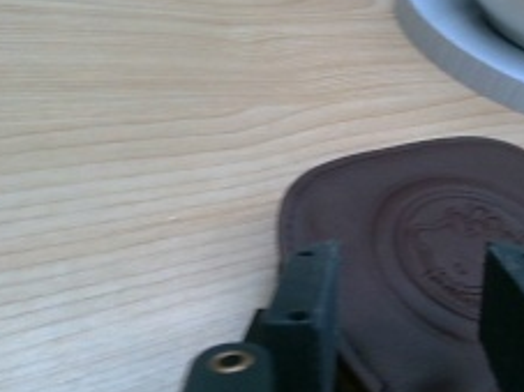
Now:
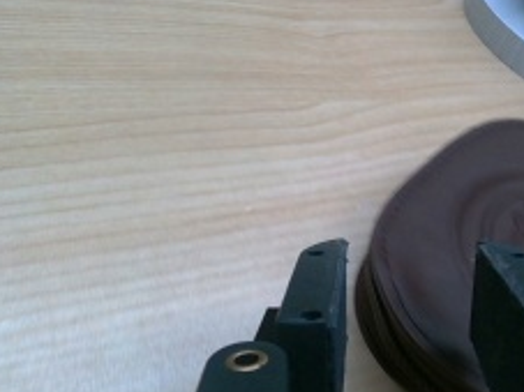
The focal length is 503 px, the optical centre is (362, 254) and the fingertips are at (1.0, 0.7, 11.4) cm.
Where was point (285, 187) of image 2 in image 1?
[211, 195]
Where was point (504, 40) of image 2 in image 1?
[432, 40]
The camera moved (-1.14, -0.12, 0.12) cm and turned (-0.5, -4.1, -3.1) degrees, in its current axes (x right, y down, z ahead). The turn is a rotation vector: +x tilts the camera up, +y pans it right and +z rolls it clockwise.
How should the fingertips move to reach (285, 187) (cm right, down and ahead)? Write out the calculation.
In image 1: (211, 195)
Lens distortion: small
With the camera's turn undone = (211, 195) rotated by (0.5, 4.1, 3.1) degrees = (253, 185)
Parallax in x = 253 - 285 = -32 px
Pixels from centre = 253 - 362 = -109 px
Depth = (focal length × move right - pixels from centre × move ahead) / parallax = (503 × (-1.14) - (-109) × 0.12) / (-32) = (-573.42 - (-13.08)) / (-32) = -560.34 / (-32) = 17.5 cm
Right of the camera = (x - centre x) × depth / focal length = (285 - 362) × 17.5 / 503 = -2.7 cm
Down from the camera = (y - centre y) × depth / focal length = (187 - 254) × 17.5 / 503 = -2.3 cm
Offset = (right, down, depth) - fingertips = (-2.7, -2.3, 17.5) - (1.0, 0.7, 11.4) = (-3.7, -3.0, 6.1) cm
Is that point where the fingertips would close? no
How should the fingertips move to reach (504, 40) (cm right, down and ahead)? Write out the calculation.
In image 1: (432, 40)
Lens distortion: small
With the camera's turn undone = (432, 40) rotated by (0.5, 4.1, 3.1) degrees = (481, 37)
Parallax in x = 481 - 504 = -23 px
Pixels from centre = 481 - 362 = 119 px
Depth = (focal length × move right - pixels from centre × move ahead) / parallax = (503 × (-1.14) - 119 × 0.12) / (-23) = (-573.42 - 14.28) / (-23) = -587.7 / (-23) = 25.6 cm
Right of the camera = (x - centre x) × depth / focal length = (504 - 362) × 25.6 / 503 = 7.2 cm
Down from the camera = (y - centre y) × depth / focal length = (40 - 254) × 25.6 / 503 = -10.9 cm
Offset = (right, down, depth) - fingertips = (7.2, -10.9, 25.6) - (1.0, 0.7, 11.4) = (6.2, -11.6, 14.2) cm
Is that point where the fingertips would close? no
